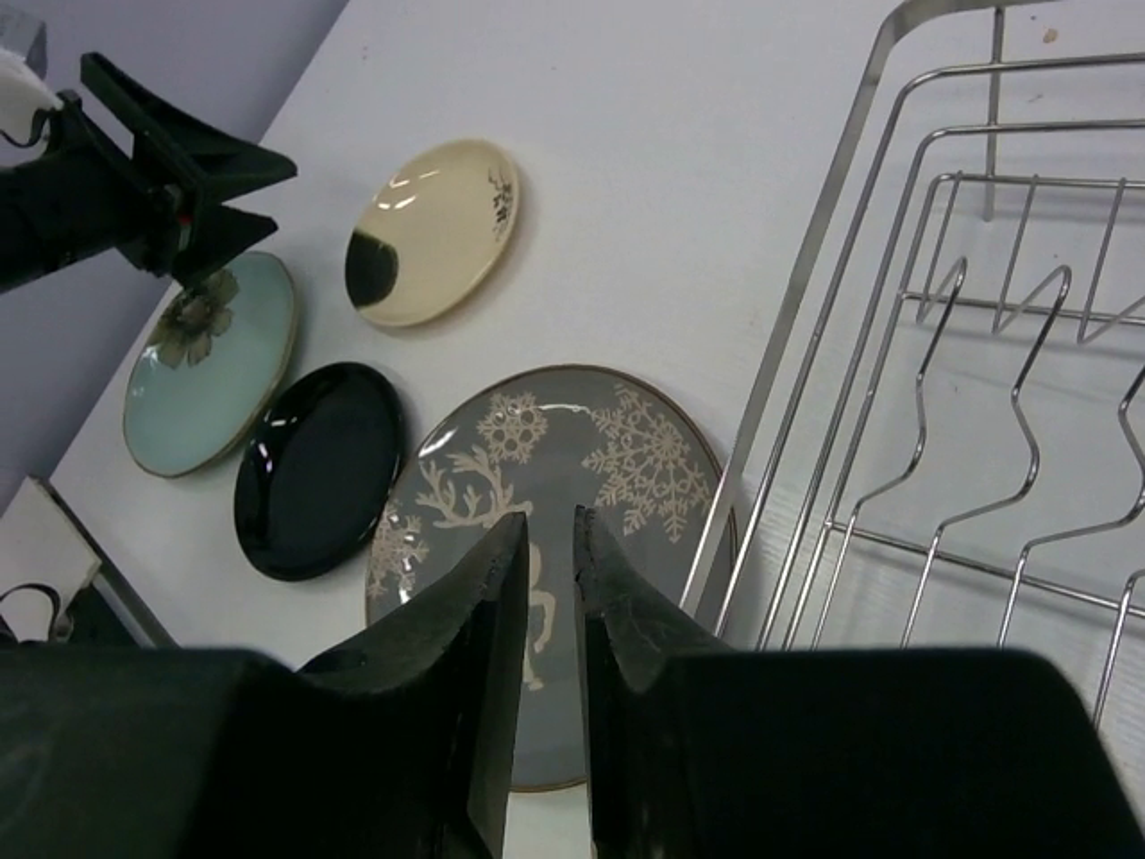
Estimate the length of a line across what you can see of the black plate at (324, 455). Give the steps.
Real span ≈ 14.6 cm
Edge pixels: (274, 576), (361, 366)
Span in pixels = √((361 - 274)² + (576 - 366)²) = 227 px
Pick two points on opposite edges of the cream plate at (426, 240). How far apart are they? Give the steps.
Real span ≈ 14.9 cm
Edge pixels: (357, 308), (508, 158)
Span in pixels = √((508 - 357)² + (308 - 158)²) = 213 px
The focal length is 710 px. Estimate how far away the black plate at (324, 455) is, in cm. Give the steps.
Distance = focal length × real span / span in pixels = 710 × 14.6 / 227 = 45.7 cm
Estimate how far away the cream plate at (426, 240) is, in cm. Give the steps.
Distance = focal length × real span / span in pixels = 710 × 14.9 / 213 = 49.7 cm
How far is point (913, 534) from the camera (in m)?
0.293
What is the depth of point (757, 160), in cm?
39.7
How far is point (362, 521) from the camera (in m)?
0.429
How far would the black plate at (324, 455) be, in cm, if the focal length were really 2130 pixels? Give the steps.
Distance = focal length × real span / span in pixels = 2130 × 14.6 / 227 = 137.0 cm
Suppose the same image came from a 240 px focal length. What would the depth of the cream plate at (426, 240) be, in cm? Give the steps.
Distance = focal length × real span / span in pixels = 240 × 14.9 / 213 = 16.8 cm
